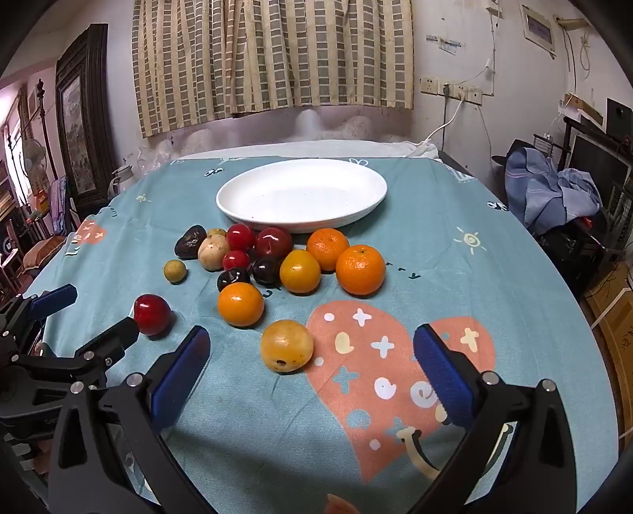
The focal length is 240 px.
How far from the camera would you say the spot at pixel (388, 314) is?
A: 111 mm
B: 193 mm
Answer: B
delta depth the spot at pixel (370, 88) vs the spot at pixel (323, 256)?
A: 139 mm
B: 70 mm
C: 548 mm
D: 276 mm
Answer: C
Who's farther from the camera here, the spot at pixel (417, 69) or the spot at pixel (132, 269)?
A: the spot at pixel (132, 269)
B: the spot at pixel (417, 69)
Answer: B
What's the 3D distance the spot at pixel (132, 269) to the spot at pixel (419, 420)?
A: 81 mm
B: 357 mm
C: 171 mm
D: 39 mm
Answer: B
As seen in the photo, which lies farther from the camera: the spot at pixel (293, 218) or the spot at pixel (419, 420)?
A: the spot at pixel (419, 420)
B: the spot at pixel (293, 218)
Answer: B
Estimate, in the real 3D scene, the distance from the spot at pixel (370, 88) to the spot at pixel (323, 256).
A: 573 mm
B: 900 mm
C: 365 mm
D: 232 mm
Answer: B
